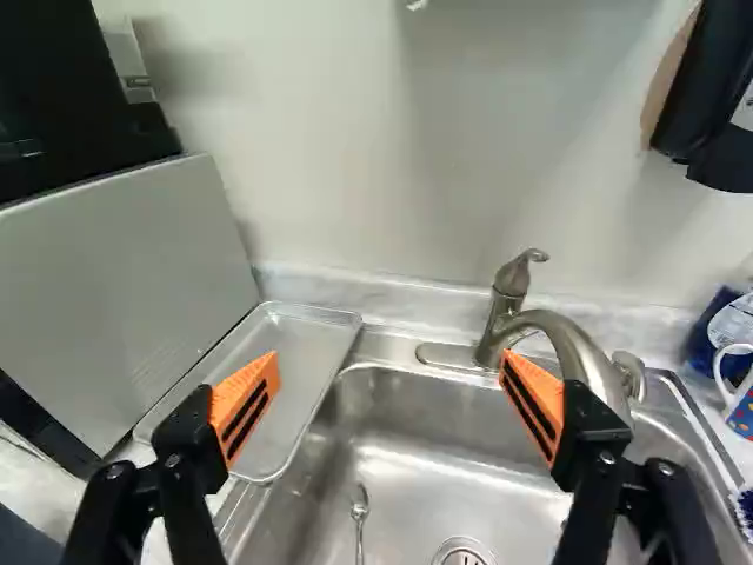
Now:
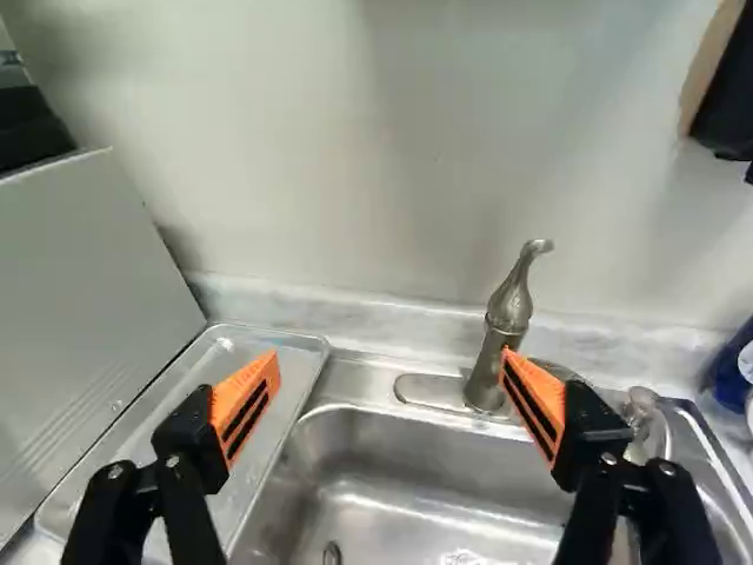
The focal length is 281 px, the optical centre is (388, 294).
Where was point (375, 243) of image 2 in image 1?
[404, 233]
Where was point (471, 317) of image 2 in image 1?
[480, 296]
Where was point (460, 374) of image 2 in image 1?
[471, 344]
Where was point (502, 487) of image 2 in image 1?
[507, 441]
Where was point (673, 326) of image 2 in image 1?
[653, 305]
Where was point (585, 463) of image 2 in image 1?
on the gripper
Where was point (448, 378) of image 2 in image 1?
[461, 346]
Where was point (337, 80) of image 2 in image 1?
[383, 108]
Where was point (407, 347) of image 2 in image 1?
[427, 323]
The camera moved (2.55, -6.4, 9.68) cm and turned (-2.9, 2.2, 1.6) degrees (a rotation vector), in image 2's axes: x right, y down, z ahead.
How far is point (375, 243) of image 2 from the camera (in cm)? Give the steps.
In image 1: (404, 233)
Lens distortion: small
Without the rotation = (404, 233) rotated by (2.9, -2.2, -1.6) degrees = (391, 218)
Parallax in y = 218 - 243 = -25 px
Pixels from centre = 218 - 294 = -76 px
Depth = (focal length * move down - pixels from centre * move ahead) / parallax = (281 * (-6.4) - (-76) * 9.68) / (-25) = (-1798.4 - (-735.68)) / (-25) = -1062.72 / (-25) = 42.5 cm
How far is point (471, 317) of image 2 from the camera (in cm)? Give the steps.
In image 1: (480, 296)
Lens distortion: small
Without the rotation = (480, 296) rotated by (2.9, -2.2, -1.6) degrees = (468, 279)
Parallax in y = 279 - 317 = -38 px
Pixels from centre = 279 - 294 = -15 px
Depth = (focal length * move down - pixels from centre * move ahead) / parallax = (281 * (-6.4) - (-15) * 9.68) / (-38) = (-1798.4 - (-145.2)) / (-38) = -1653.2 / (-38) = 43.5 cm
